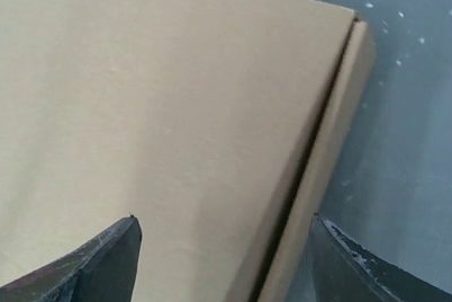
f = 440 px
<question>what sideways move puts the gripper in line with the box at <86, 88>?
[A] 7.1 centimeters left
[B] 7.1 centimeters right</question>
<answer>[A] 7.1 centimeters left</answer>
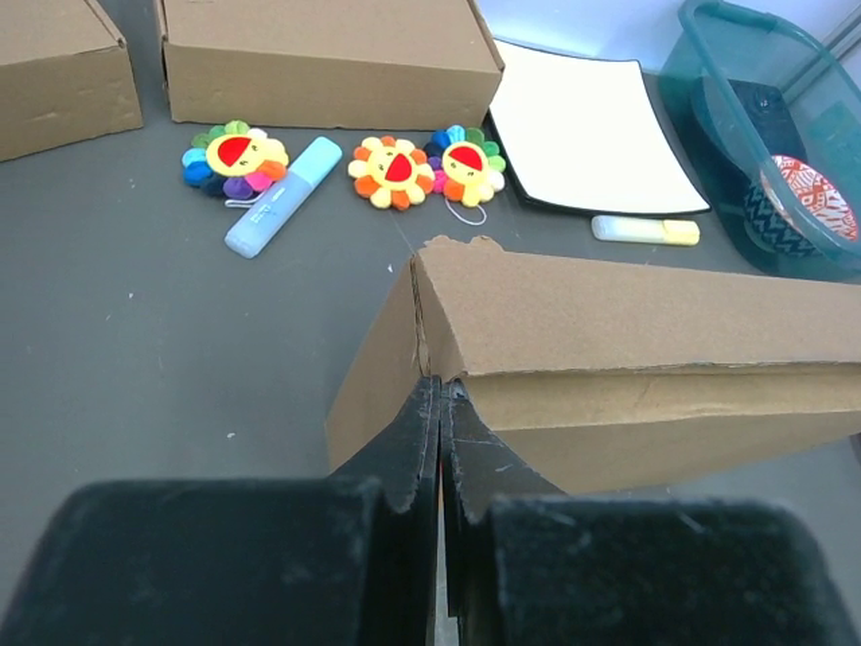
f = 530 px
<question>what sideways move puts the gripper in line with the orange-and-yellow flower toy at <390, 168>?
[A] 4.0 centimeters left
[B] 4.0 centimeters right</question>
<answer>[A] 4.0 centimeters left</answer>
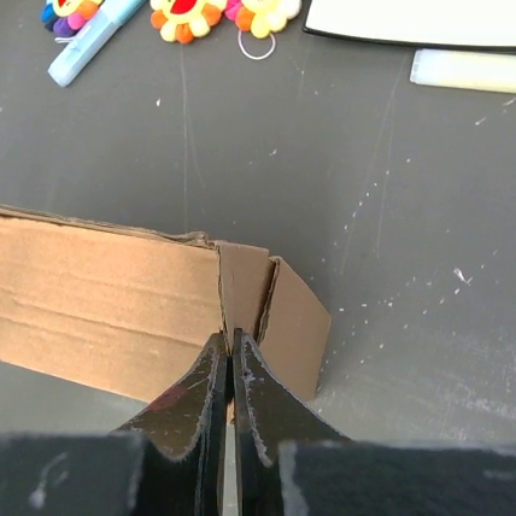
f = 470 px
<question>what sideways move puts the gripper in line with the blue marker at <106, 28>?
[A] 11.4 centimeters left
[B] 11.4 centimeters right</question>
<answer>[A] 11.4 centimeters left</answer>
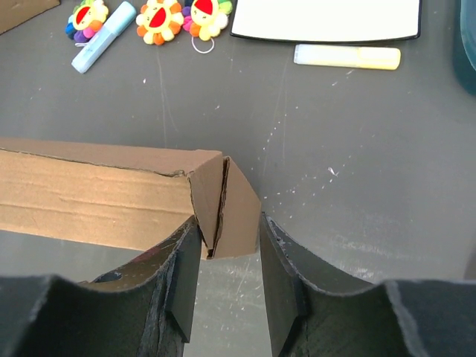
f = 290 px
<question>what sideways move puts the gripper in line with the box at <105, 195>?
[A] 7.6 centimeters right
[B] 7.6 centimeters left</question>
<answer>[B] 7.6 centimeters left</answer>
